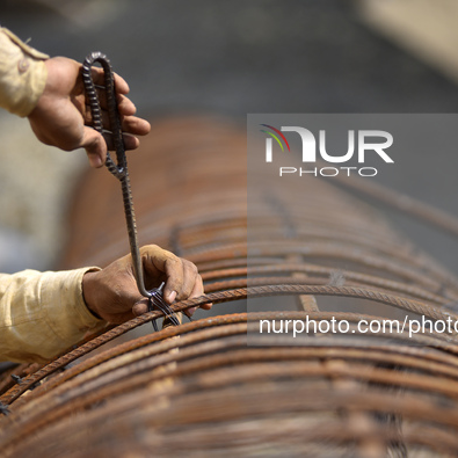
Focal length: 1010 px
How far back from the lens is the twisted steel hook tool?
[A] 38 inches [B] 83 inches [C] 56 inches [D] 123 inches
A
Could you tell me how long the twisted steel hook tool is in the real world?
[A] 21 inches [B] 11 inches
B
